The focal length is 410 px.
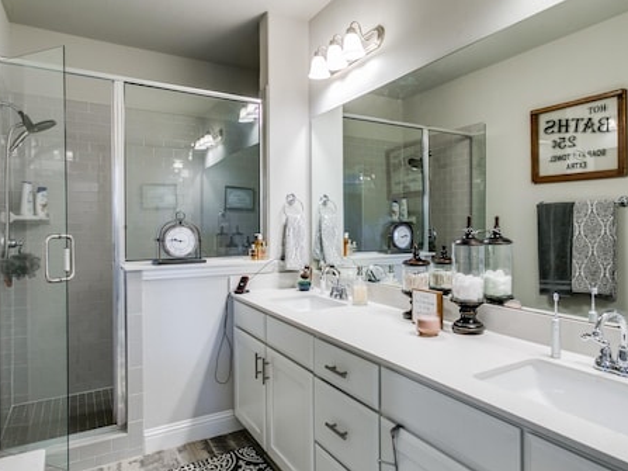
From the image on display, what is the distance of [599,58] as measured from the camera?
1.24m

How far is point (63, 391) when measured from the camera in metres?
2.13

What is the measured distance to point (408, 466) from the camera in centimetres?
116

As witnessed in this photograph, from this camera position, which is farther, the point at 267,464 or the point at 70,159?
the point at 70,159

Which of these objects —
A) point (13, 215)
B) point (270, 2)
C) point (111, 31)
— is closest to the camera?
point (13, 215)

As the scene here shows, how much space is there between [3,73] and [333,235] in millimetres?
1895

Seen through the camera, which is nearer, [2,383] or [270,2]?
[2,383]

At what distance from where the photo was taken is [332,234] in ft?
8.66

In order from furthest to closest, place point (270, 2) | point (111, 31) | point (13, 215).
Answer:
point (111, 31)
point (270, 2)
point (13, 215)

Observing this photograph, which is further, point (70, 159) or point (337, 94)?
point (70, 159)

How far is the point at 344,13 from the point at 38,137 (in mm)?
1769

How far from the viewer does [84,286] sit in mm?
3115

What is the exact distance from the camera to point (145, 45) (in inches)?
129

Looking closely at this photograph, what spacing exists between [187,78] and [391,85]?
6.91 ft

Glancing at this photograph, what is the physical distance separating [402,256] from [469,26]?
1.09 metres

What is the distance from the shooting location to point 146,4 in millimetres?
2657

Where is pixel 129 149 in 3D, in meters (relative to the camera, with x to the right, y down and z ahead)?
(-1.12, -0.53, 2.61)

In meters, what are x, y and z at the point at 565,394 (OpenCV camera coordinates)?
(0.72, 0.45, 1.13)

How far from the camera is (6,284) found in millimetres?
2145

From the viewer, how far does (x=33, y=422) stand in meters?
2.14

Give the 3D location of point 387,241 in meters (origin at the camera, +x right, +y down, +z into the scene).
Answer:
(0.41, 0.03, 2.26)

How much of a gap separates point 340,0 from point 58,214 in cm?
195

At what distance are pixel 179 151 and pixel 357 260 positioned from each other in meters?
1.44
